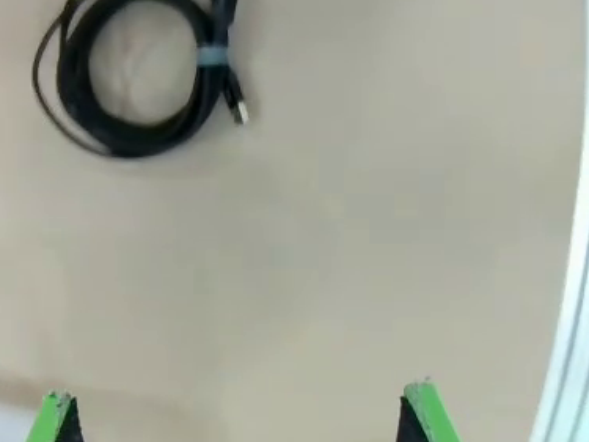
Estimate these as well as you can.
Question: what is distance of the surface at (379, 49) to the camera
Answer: 34.8 centimetres

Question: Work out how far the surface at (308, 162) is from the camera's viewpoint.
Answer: 36.6 centimetres

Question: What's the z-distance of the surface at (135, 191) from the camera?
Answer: 38.2 centimetres

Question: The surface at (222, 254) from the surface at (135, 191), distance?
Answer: 7.4 centimetres

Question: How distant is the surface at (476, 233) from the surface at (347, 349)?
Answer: 11.7 centimetres

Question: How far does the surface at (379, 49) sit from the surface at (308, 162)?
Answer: 8.6 centimetres

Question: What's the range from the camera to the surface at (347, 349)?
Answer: 38.3 centimetres

